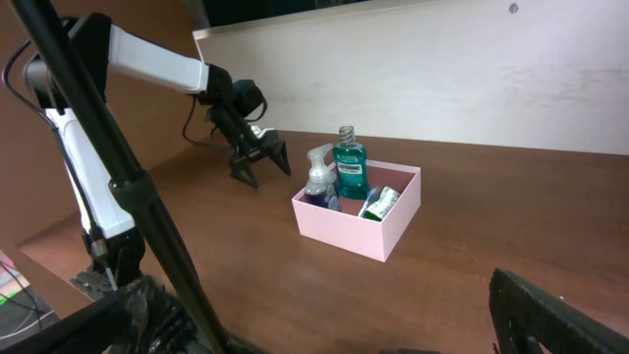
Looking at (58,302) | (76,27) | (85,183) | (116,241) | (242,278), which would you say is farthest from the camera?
(58,302)

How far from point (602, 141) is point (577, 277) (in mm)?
440

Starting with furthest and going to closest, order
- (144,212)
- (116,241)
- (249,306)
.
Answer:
(249,306), (116,241), (144,212)

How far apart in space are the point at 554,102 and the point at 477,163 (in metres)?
0.22

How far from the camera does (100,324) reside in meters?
0.07

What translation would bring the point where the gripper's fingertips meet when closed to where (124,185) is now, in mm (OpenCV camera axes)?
(-163, -27, 181)

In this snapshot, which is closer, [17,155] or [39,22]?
[39,22]

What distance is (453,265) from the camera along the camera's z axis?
536 millimetres

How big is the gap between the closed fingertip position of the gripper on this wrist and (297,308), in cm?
45.7

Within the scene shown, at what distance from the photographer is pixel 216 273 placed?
616 millimetres

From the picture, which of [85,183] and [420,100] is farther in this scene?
[420,100]

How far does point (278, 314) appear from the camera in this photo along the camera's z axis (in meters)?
0.51

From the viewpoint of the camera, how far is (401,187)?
69.3 cm

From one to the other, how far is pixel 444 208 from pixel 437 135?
1.088 feet

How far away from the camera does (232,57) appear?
3.886 feet

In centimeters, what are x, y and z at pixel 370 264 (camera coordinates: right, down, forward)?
(10.4, 15.7, 56.9)

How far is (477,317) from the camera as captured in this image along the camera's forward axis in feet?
1.47

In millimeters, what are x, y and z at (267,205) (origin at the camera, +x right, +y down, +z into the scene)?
(-109, 72, 793)

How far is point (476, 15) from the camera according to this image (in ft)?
2.41

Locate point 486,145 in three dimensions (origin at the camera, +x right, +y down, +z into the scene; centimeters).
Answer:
(47.7, -8.5, 86.8)

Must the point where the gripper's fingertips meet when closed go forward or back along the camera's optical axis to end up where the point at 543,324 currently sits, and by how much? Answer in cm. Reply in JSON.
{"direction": "back", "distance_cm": 2.9}

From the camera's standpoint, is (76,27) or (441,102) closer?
(76,27)

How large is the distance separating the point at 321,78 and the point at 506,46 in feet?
1.69

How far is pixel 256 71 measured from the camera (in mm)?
1157

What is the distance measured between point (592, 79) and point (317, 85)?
698 mm

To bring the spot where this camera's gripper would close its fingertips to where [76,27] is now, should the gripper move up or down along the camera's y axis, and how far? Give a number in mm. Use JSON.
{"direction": "up", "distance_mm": 227}

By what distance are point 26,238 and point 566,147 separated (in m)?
1.43
